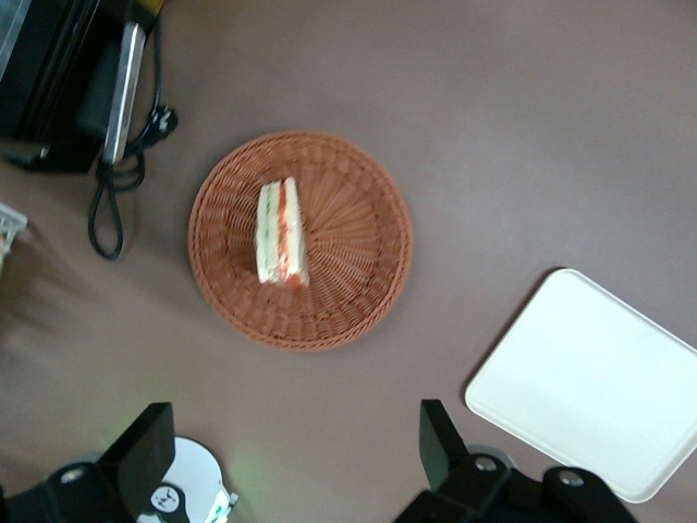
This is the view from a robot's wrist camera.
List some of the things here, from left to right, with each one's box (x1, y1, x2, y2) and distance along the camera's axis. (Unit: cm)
white plastic part: [0, 204, 28, 273]; 59.1 cm
black toaster oven: [0, 0, 163, 172]; 45.1 cm
brown wicker basket: [188, 131, 413, 352]; 58.8 cm
wrapped sandwich: [256, 178, 309, 289]; 50.1 cm
white plastic part: [465, 269, 697, 502]; 65.5 cm

